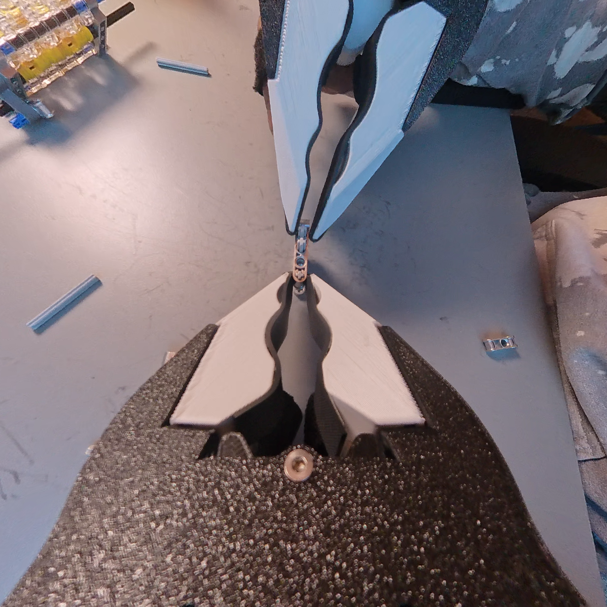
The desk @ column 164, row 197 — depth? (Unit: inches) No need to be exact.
Roughly 7 in.
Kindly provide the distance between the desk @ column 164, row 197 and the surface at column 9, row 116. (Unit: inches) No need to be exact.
Best guess: 5 in.
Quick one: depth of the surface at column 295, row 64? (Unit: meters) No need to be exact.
Maybe 0.11 m.
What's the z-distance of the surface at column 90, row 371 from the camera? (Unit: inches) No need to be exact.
About 5 in from the camera.
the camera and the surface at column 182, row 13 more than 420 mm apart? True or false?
False.
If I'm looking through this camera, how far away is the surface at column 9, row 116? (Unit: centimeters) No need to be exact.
Maybe 17 cm.
